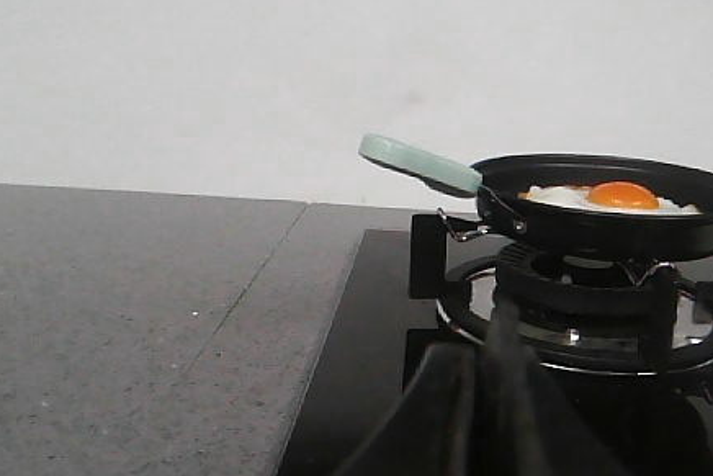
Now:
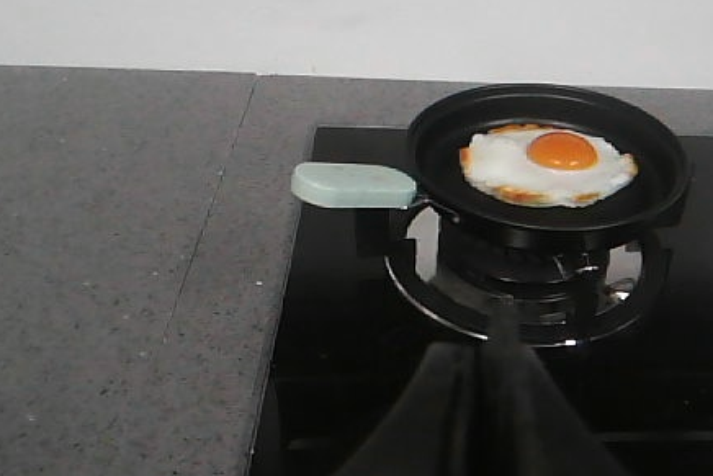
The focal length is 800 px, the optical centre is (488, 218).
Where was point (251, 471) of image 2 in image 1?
[287, 452]
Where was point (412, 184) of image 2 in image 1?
[478, 178]
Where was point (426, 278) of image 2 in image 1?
[480, 315]
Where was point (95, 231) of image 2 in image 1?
[136, 285]
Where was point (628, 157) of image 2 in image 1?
[692, 206]
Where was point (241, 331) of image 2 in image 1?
[282, 355]
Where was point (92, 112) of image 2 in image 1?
[145, 216]
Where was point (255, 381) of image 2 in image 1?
[296, 390]
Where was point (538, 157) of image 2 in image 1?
[599, 199]
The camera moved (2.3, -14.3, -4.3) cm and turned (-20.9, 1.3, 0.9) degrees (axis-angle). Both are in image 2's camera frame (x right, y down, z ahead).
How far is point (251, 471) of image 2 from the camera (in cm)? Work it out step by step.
Same point in image 1: (287, 452)
Lens distortion: small
Corrected for the turn = (287, 452) rotated by (20.9, -1.3, -0.9) degrees = (277, 157)
Shift in y = 157 - 471 = -314 px
Pixels from centre = 157 - 218 = -61 px
Depth = (focal length * move down - pixels from centre * move ahead) / shift = (800 * (-14.3) - (-61) * (-4.3)) / (-314) = (-11440 - 262.3) / (-314) = -11702.3 / (-314) = 37.3 cm
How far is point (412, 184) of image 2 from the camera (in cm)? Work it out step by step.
Same point in image 1: (478, 178)
Lens distortion: small
Corrected for the turn = (478, 178) rotated by (20.9, -1.3, -0.9) degrees = (455, -134)
Shift in y = -134 - 184 = -318 px
Pixels from centre = -134 - 218 = -352 px
Depth = (focal length * move down - pixels from centre * move ahead) / shift = (800 * (-14.3) - (-352) * (-4.3)) / (-318) = (-11440 - 1513.6) / (-318) = -12953.6 / (-318) = 40.7 cm
